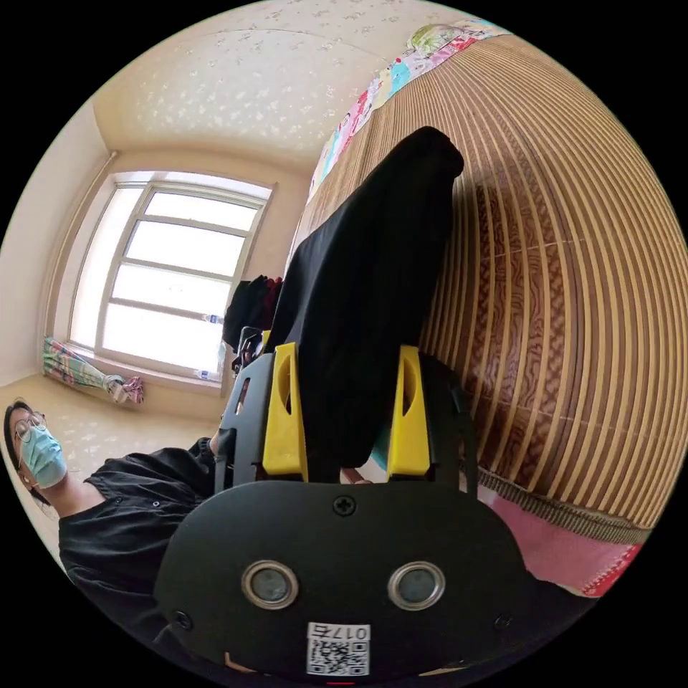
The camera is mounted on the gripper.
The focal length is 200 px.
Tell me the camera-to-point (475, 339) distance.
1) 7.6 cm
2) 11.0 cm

2

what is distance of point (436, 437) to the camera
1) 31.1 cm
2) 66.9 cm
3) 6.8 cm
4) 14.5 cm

3

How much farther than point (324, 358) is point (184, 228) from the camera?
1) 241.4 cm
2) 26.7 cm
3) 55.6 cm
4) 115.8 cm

4

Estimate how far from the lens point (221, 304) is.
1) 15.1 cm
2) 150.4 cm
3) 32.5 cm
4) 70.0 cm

2

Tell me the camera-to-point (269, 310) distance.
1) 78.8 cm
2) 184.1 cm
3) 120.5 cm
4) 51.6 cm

1

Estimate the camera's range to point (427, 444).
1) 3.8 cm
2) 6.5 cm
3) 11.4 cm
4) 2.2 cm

2

